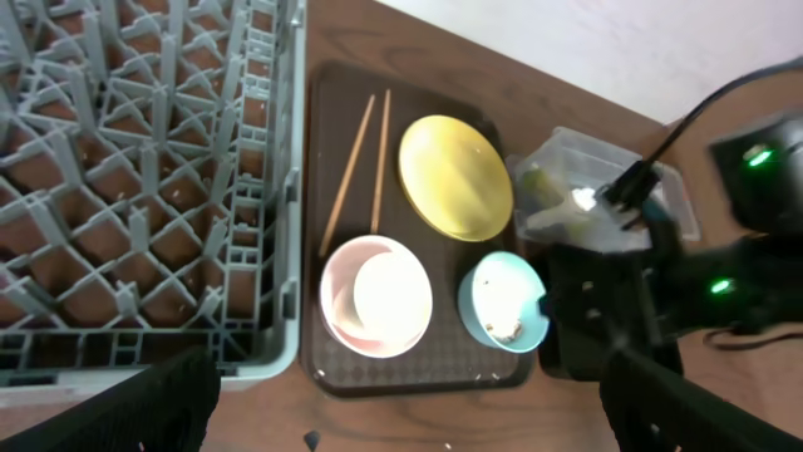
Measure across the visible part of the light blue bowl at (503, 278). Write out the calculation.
Actual span ≈ 11.7 cm
Opposite edges: (503, 251), (503, 348)
Span in pixels = 348 - 251 = 97 px
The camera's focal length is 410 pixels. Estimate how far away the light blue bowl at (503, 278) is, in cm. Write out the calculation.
Depth = focal length · actual span / span in pixels = 410 · 11.7 / 97 = 49.5 cm
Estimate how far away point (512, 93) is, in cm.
71.2
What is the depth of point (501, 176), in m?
0.591
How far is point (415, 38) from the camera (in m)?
0.633
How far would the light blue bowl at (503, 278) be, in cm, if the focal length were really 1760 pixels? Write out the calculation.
Depth = focal length · actual span / span in pixels = 1760 · 11.7 / 97 = 212.3 cm
